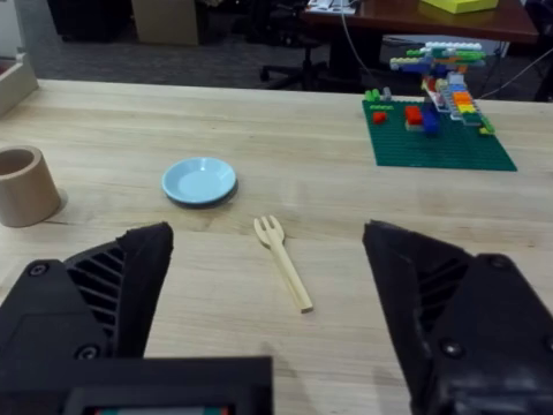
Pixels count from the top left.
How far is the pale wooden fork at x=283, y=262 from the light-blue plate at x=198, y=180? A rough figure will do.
6 inches
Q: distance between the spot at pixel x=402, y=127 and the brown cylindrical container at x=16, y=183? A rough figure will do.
18 inches
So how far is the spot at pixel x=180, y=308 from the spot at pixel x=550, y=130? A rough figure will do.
21 inches
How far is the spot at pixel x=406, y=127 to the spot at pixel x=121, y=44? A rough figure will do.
122 inches
